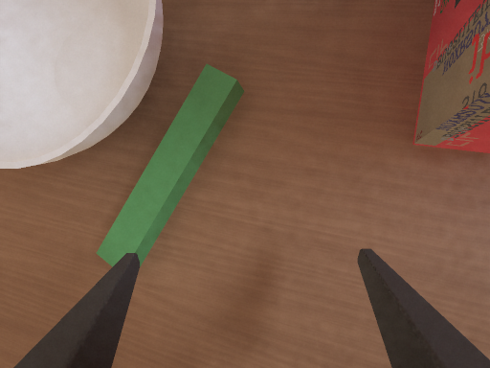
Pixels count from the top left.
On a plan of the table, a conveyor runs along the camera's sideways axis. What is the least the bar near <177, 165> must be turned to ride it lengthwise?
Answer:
Approx. 58 degrees.
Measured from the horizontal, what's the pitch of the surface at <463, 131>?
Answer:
Approx. 90 degrees.
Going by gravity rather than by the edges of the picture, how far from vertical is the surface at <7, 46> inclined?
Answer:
Approx. 43 degrees.
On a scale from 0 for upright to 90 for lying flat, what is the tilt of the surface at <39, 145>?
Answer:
Approx. 36 degrees.
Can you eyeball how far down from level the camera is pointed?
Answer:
Approx. 75 degrees.
